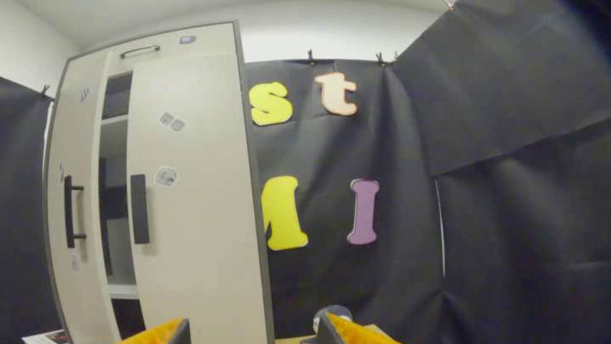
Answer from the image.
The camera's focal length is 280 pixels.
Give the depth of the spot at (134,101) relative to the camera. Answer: 47.4 cm
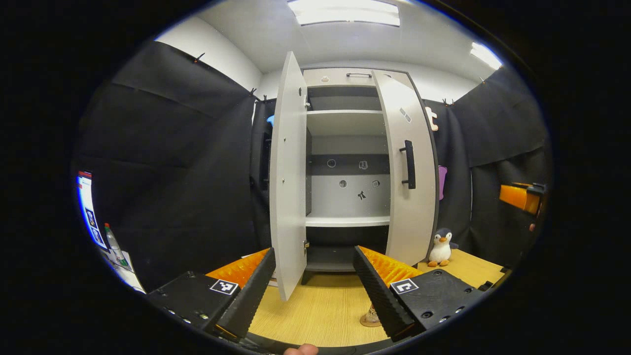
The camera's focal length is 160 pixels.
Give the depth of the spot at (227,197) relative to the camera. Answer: 84.6 cm
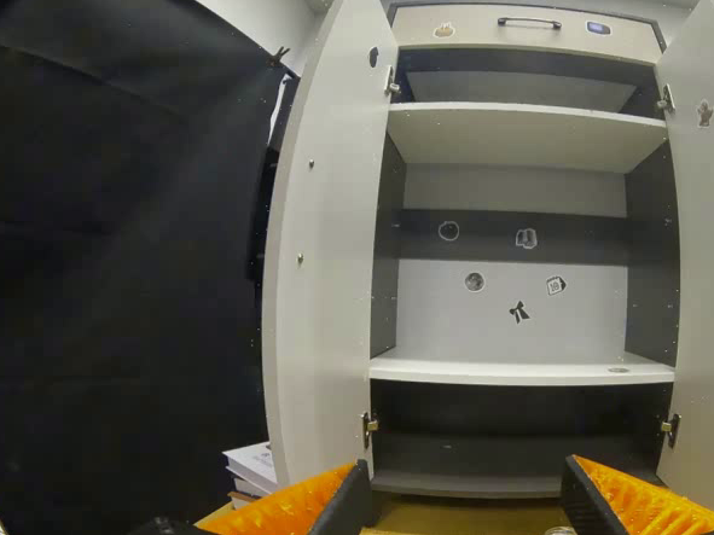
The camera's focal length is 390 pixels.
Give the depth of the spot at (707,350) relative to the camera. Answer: 31.1 cm
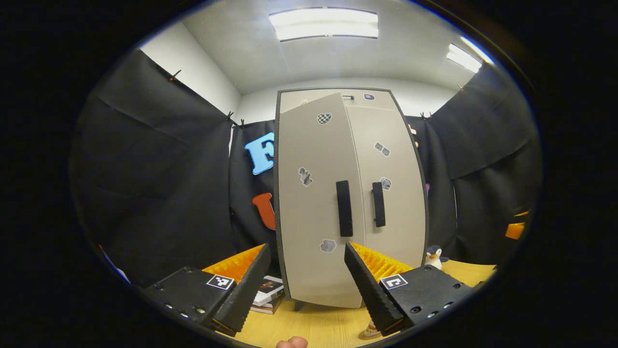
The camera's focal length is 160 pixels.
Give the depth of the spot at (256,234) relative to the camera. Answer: 93.9 cm
